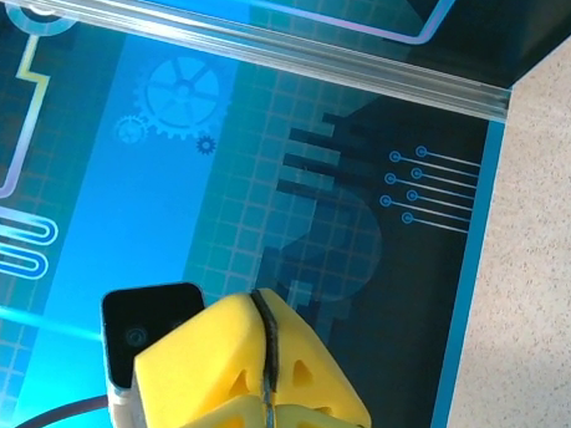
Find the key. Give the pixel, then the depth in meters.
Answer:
(269, 366), 0.100 meters

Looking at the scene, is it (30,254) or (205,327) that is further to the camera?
(30,254)

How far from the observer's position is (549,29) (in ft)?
2.075

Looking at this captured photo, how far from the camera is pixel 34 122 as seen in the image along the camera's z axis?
76.5cm

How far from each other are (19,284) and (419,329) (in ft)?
2.017

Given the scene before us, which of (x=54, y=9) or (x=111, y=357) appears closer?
(x=111, y=357)

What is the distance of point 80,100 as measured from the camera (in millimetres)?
777

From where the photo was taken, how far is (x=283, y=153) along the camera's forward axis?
30.81 inches

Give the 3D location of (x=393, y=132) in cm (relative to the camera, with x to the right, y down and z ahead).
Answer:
(17.3, -13.0, 79.9)

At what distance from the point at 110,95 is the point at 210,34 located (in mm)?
189

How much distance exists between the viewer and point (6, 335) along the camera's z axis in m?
0.701

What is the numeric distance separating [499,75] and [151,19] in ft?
1.802

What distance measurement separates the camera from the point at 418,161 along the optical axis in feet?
2.604

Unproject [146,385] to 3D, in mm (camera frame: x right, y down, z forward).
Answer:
(-32, 39, 109)

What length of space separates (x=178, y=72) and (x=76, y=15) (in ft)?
0.628

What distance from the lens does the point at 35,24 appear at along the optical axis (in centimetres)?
79.6

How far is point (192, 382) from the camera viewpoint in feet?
0.329
